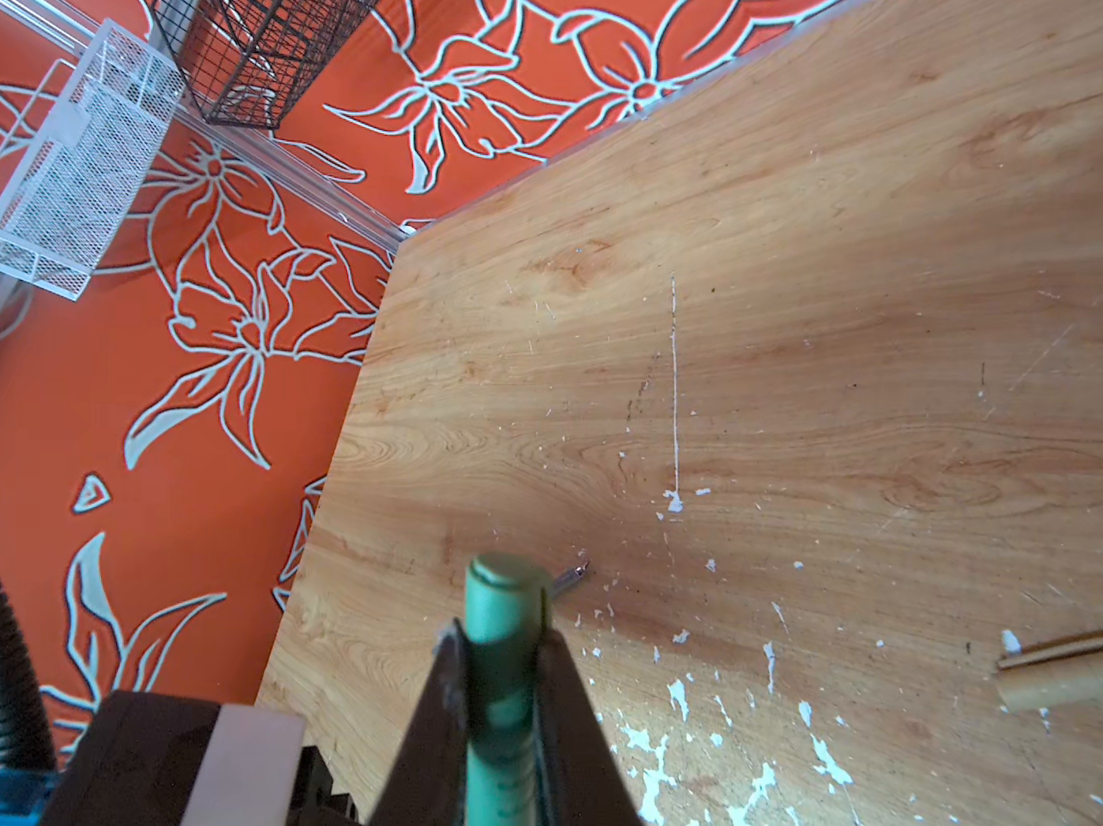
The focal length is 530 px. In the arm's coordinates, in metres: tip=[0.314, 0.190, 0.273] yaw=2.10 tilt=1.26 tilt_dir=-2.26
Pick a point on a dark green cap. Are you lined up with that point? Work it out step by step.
Dark green cap: pixel (501, 610)
Spot straight below the gripper: (920, 725)
Gap right in the picture ≈ 0.012 m (measured parallel to the ground, though from here the point appears left of the landing spot)
Gap up in the picture ≈ 0.005 m
Picture right, in the arm's axes = (cos(yaw), sin(yaw)) = (cos(2.10), sin(2.10)) = (-0.505, 0.863)
Picture up, in the arm's axes = (-sin(yaw), cos(yaw)) = (-0.863, -0.505)
Move = gap right × picture right + gap up × picture up = 0.012 × (-0.505, 0.863) + 0.005 × (-0.863, -0.505) = (-0.010, 0.008) m
Target = tip + move = (0.314, 0.190) + (-0.010, 0.008) = (0.304, 0.198) m
Length of the move = √((-0.010)² + 0.008²) = 0.013 m
Lined up (within 0.02 m)? 0.013 < 0.02, so yes
